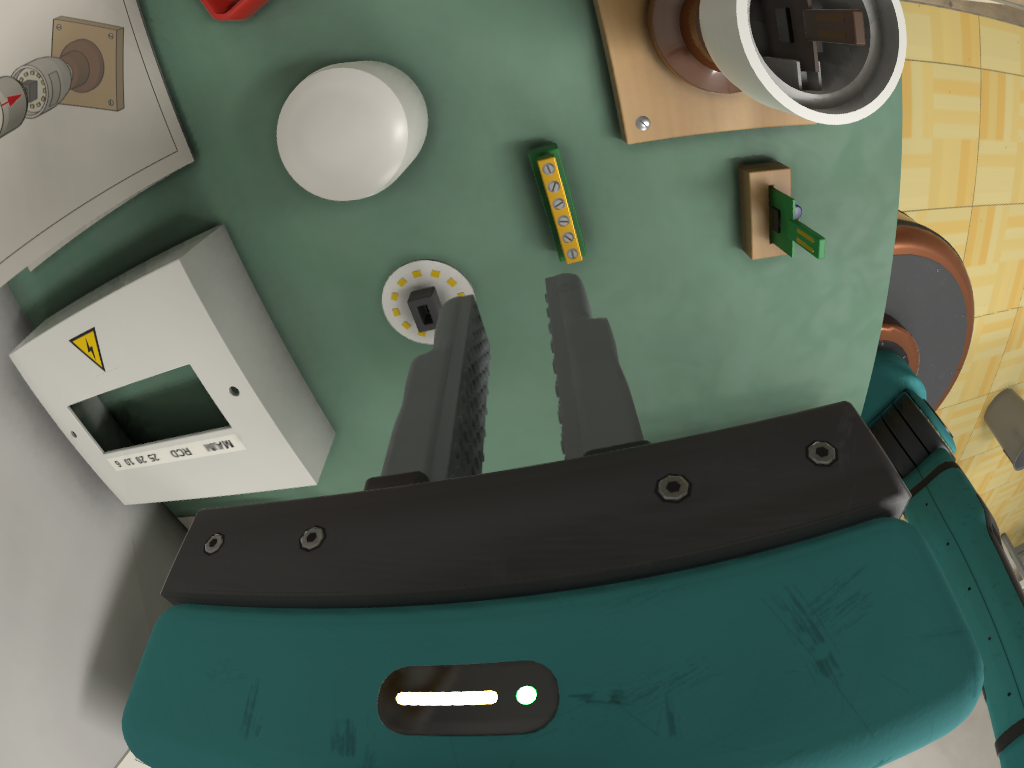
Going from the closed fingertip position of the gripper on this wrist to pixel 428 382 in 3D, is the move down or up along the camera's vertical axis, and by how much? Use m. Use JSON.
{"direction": "down", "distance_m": 0.021}

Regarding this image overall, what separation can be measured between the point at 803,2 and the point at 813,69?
0.071ft

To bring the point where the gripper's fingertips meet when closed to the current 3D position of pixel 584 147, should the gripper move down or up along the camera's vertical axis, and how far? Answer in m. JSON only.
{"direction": "up", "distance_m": 0.090}

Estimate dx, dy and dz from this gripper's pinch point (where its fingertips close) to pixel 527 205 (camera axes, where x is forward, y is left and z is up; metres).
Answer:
(0.083, -0.006, 0.066)

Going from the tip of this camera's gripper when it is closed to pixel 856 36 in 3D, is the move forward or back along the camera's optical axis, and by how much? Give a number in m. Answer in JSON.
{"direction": "back", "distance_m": 0.068}

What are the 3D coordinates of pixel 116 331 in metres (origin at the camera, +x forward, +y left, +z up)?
(0.220, 0.224, 0.030)

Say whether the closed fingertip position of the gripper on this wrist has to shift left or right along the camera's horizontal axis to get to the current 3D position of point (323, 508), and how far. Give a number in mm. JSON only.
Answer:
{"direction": "left", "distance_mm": 30}

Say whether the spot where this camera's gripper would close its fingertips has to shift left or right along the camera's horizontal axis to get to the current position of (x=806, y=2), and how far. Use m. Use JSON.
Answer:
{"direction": "right", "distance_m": 0.085}

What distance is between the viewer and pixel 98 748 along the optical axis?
22.5cm

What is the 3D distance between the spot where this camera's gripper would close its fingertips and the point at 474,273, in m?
0.114

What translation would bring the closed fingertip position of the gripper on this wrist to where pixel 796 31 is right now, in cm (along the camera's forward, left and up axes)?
(-4.2, -8.7, 8.8)

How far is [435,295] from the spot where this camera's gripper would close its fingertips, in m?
0.116

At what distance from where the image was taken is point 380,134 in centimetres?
16.9

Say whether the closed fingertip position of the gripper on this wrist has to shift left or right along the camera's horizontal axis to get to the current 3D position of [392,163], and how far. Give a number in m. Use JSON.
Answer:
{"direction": "left", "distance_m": 0.048}

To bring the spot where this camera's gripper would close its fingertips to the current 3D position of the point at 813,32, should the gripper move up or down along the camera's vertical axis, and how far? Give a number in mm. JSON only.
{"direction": "up", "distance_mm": 80}

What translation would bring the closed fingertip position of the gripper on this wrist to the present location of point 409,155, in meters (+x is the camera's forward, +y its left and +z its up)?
(0.032, 0.043, 0.070)

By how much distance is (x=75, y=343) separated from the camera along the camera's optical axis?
0.223m

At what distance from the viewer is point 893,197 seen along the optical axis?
21.6 centimetres

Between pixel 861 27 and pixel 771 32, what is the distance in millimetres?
50
